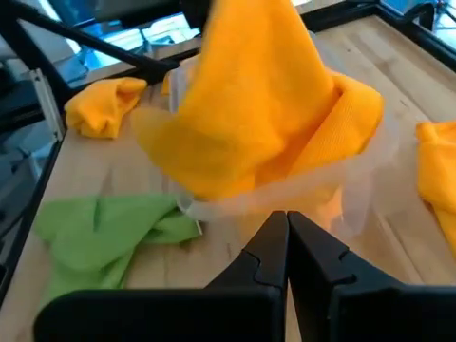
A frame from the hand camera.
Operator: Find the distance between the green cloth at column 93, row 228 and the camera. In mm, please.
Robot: 372 mm
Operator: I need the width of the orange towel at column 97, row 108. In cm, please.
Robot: 9.1 cm
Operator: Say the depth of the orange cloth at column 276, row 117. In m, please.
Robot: 0.232 m
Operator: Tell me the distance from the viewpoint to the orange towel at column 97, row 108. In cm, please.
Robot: 57.5 cm
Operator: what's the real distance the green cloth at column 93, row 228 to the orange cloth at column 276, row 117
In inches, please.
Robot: 11.0 in
